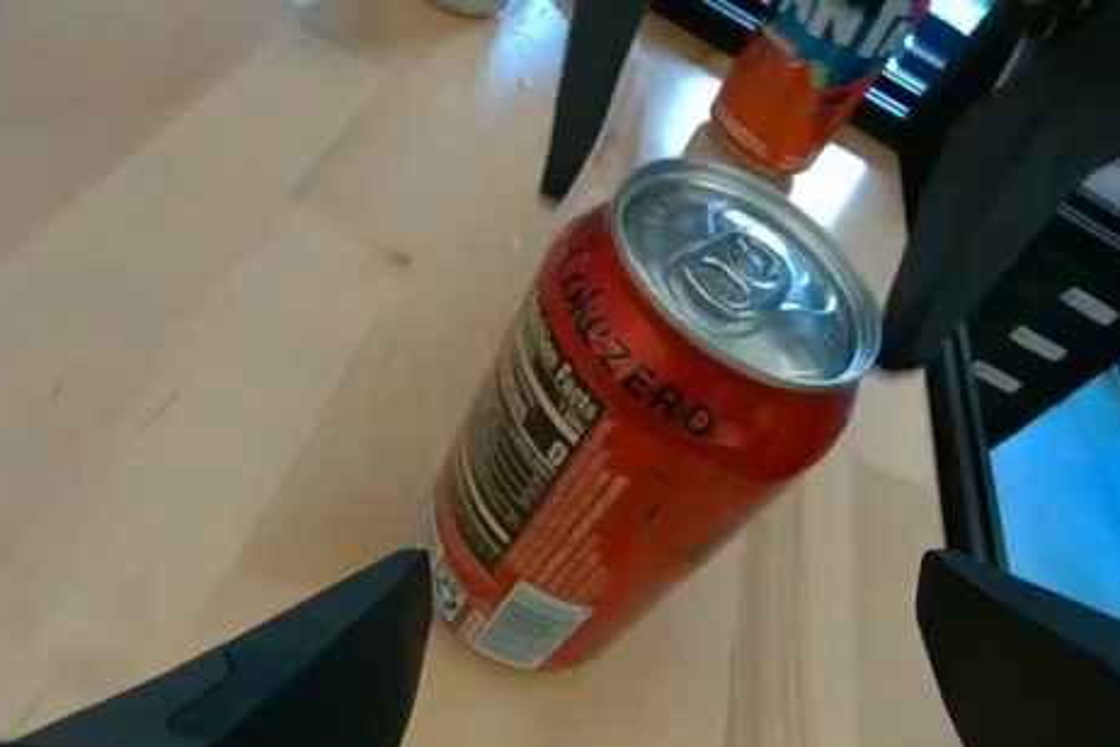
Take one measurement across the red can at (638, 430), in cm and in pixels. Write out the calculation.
Actual size ~ 5.7 cm
Edge pixels: (527, 303), (730, 535)
Size in the image = sqrt((730 - 527)**2 + (535 - 303)**2) = 308 px
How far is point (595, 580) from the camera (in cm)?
16.0
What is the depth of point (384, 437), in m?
0.23
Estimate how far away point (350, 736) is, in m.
0.08
